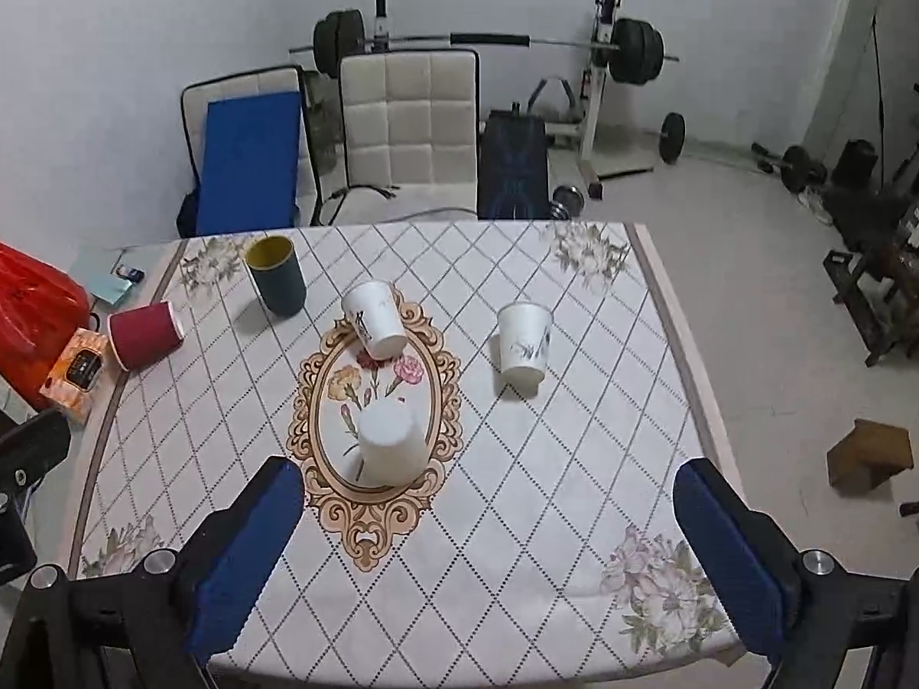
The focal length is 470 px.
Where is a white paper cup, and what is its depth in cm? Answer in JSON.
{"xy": [368, 305], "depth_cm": 59.1}
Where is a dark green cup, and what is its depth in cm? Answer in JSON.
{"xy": [271, 260], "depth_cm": 62.6}
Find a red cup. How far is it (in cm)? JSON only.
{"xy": [147, 332], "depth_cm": 55.5}
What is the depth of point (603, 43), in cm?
177.8
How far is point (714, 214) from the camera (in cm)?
213.8
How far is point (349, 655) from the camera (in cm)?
37.2
